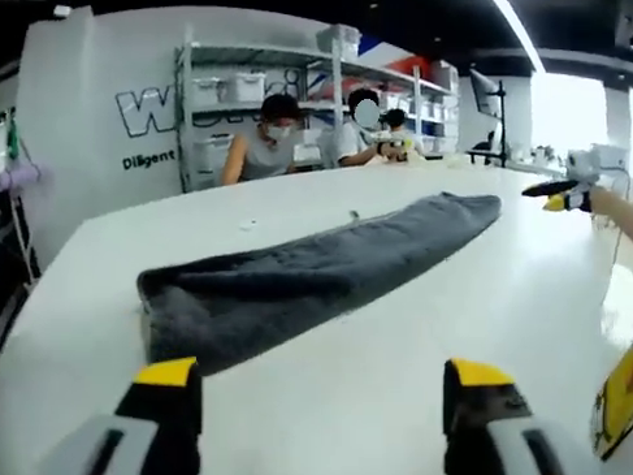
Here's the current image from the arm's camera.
- the dark grey quilted terry towel @ [316, 275] depth (from camera): 10.4 in.
- viewer distance to the big white table @ [354, 447]: 5.0 in.
- the spot at pixel [254, 440] depth estimate: 5.3 in.
- camera depth of the spot at pixel [260, 83]: 85.5 in.
